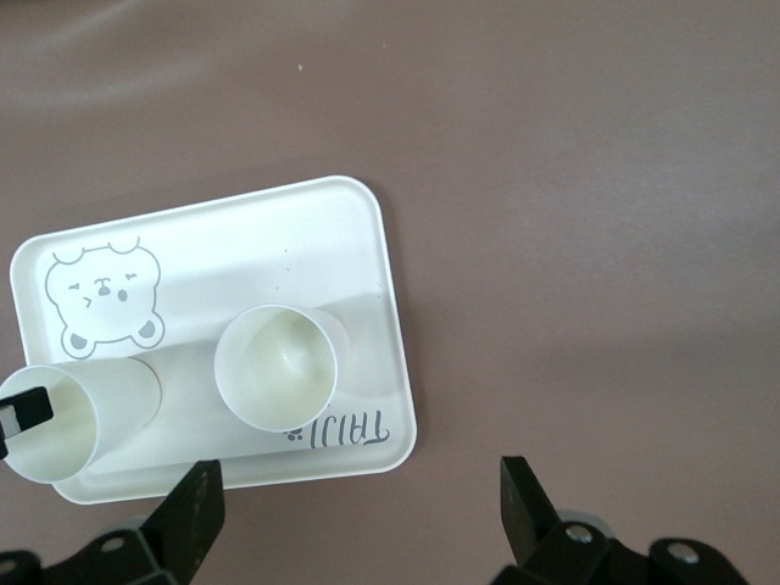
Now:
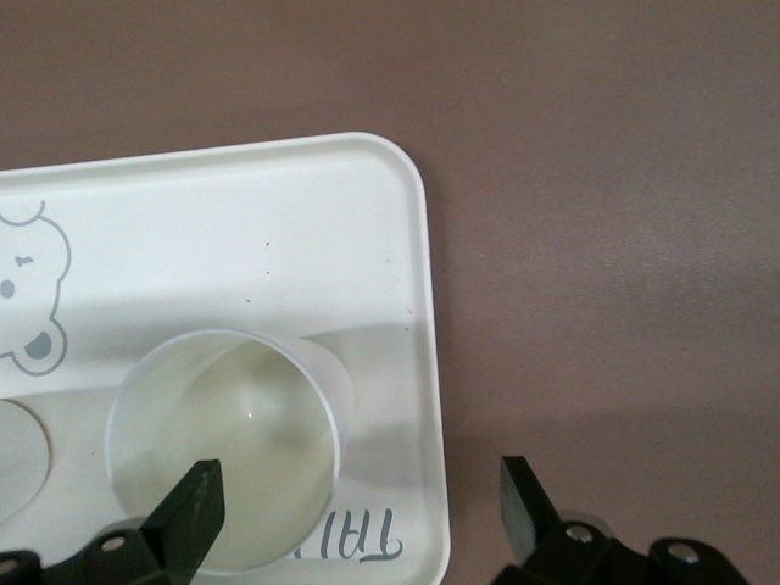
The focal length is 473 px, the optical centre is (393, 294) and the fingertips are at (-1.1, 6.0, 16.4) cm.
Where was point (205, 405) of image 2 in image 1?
[261, 352]
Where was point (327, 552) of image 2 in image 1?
[342, 441]
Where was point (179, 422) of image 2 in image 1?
[248, 363]
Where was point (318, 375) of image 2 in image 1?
[327, 330]
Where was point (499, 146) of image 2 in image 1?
[426, 174]
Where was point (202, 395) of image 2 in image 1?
[259, 346]
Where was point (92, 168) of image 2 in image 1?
[168, 214]
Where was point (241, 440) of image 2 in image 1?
[283, 374]
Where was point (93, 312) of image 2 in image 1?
[179, 304]
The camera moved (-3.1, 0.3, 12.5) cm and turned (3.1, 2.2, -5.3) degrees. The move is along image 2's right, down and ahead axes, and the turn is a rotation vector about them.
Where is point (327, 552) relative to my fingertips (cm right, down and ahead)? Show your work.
Same point in image 1: (342, 441)
Lens distortion: small
Without the rotation = (342, 441) rotated by (-3.1, -2.2, 5.3) degrees = (308, 464)
Disparity in y = 464 − 552 = -88 px
Pixels from centre = 464 − 294 = 170 px
Depth = (focal length × move down − pixels from centre × move ahead) / disparity = (473 × 0.3 − 170 × 12.5) / (-88) = (141.9 − 2125) / (-88) = -1983.1 / (-88) = 22.5 cm
Right of the camera = (x − centre x) × depth / focal length = (327 − 393) × 22.5 / 473 = -3.1 cm
Down from the camera = (y − centre y) × depth / focal length = (552 − 294) × 22.5 / 473 = 12.3 cm
Offset = (right, down, depth) − fingertips = (-3.1, 12.3, 22.5) − (-1.1, 6.0, 16.4) = (-2.0, 6.3, 6.1) cm
Between the fingers? no
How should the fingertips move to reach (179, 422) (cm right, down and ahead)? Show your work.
Same point in image 1: (248, 363)
Lens distortion: small
Without the rotation = (248, 363) rotated by (-3.1, -2.2, 5.3) degrees = (219, 376)
Disparity in y = 376 − 422 = -46 px
Pixels from centre = 376 − 294 = 82 px
Depth = (focal length × move down − pixels from centre × move ahead) / disparity = (473 × 0.3 − 82 × 12.5) / (-46) = (141.9 − 1025) / (-46) = -883.1 / (-46) = 19.2 cm
Right of the camera = (x − centre x) × depth / focal length = (179 − 393) × 19.2 / 473 = -8.7 cm
Down from the camera = (y − centre y) × depth / focal length = (422 − 294) × 19.2 / 473 = 5.2 cm
Offset = (right, down, depth) − fingertips = (-8.7, 5.2, 19.2) − (-1.1, 6.0, 16.4) = (-7.6, -0.8, 2.8) cm
Between the fingers? no
